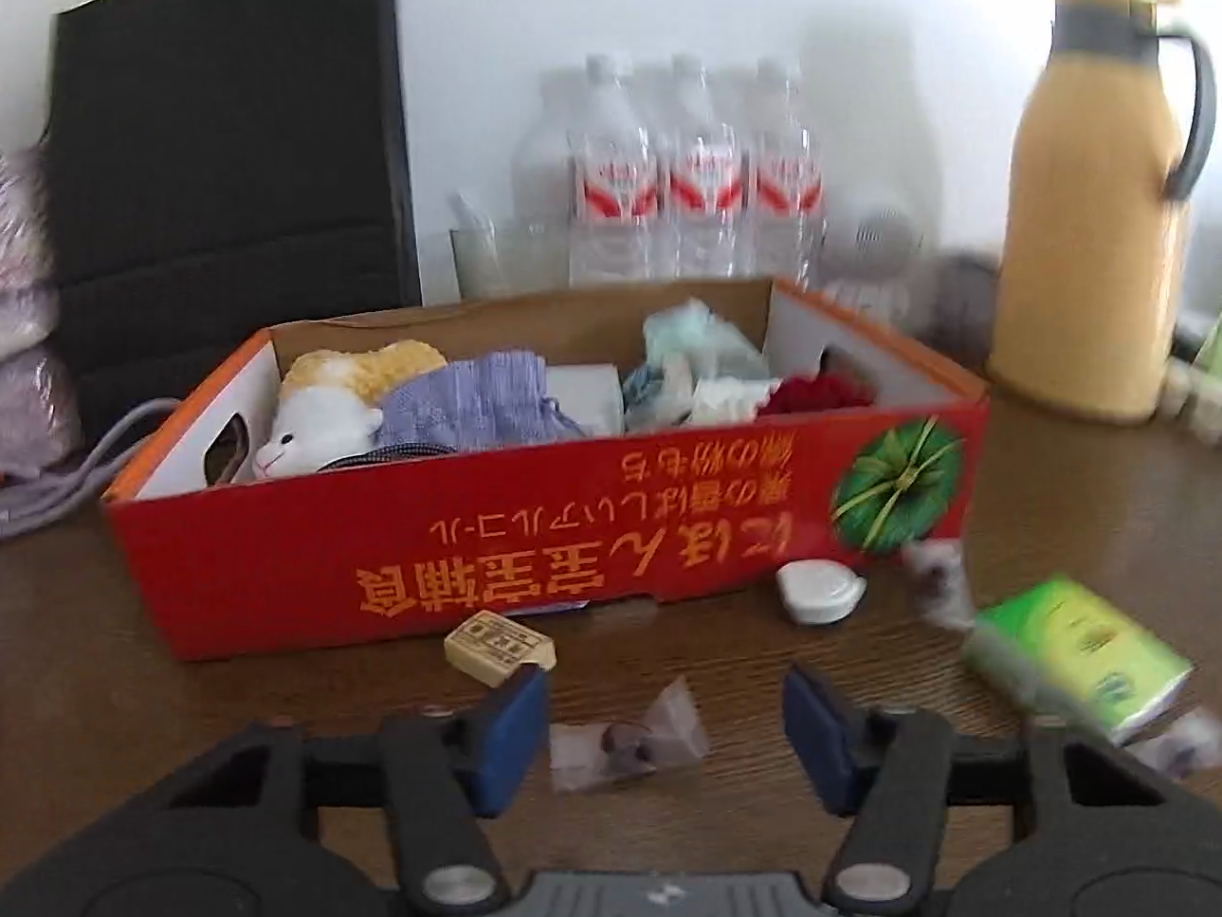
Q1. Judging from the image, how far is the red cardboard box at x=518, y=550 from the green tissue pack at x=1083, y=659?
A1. 18.8 centimetres

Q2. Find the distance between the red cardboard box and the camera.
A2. 23.0 centimetres

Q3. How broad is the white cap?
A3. 3.1 centimetres

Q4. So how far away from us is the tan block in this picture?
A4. 22.0 centimetres

